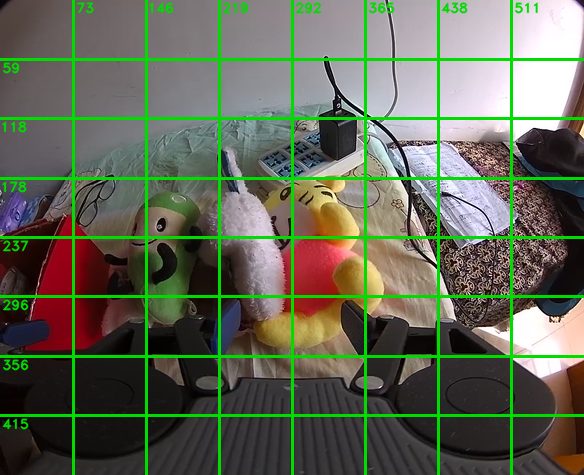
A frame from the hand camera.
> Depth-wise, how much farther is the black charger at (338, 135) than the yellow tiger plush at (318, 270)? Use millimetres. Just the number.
106
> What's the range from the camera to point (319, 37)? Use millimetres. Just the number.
442
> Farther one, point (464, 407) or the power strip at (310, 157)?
power strip at (310, 157)
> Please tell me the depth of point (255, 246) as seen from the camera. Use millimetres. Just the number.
217
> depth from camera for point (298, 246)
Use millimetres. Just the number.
255
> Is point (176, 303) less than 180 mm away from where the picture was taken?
no
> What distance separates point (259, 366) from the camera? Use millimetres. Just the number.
255
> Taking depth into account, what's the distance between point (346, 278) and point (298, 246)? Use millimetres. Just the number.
68
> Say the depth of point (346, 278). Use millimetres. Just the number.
201
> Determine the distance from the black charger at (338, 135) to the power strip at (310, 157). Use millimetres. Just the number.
63
